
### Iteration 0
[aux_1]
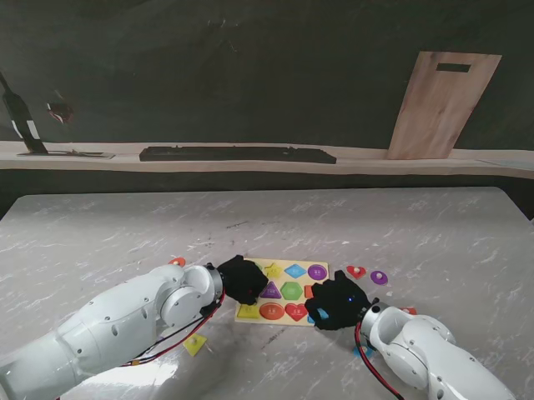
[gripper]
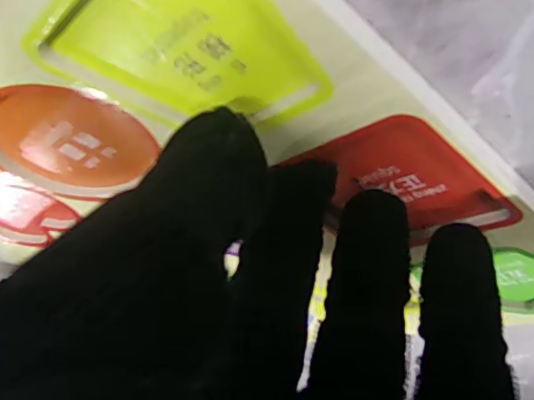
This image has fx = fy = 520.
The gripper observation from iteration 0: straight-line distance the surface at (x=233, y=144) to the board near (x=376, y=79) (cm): 3

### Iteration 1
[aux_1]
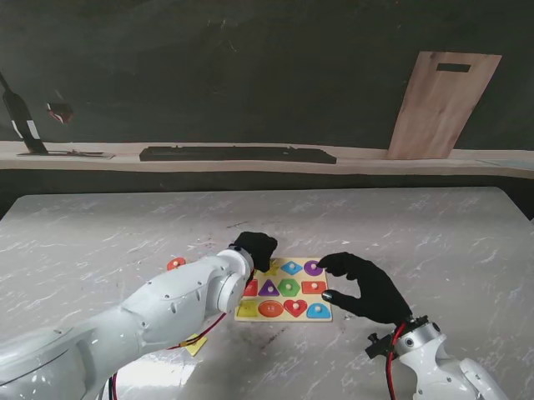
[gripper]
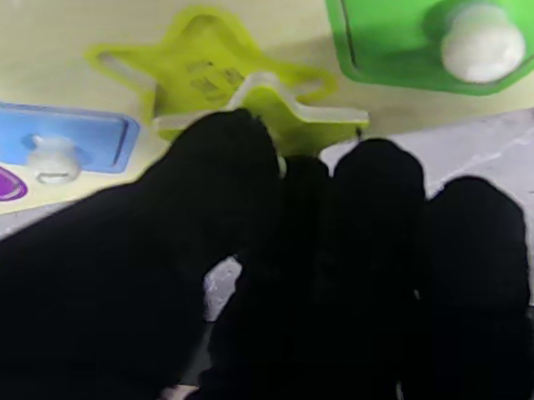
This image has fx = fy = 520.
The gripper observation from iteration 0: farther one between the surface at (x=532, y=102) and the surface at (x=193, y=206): surface at (x=532, y=102)
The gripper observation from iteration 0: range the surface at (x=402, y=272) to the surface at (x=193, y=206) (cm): 7
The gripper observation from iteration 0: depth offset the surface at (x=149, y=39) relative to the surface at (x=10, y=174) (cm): -5
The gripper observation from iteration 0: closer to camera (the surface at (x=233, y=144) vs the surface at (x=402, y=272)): surface at (x=233, y=144)
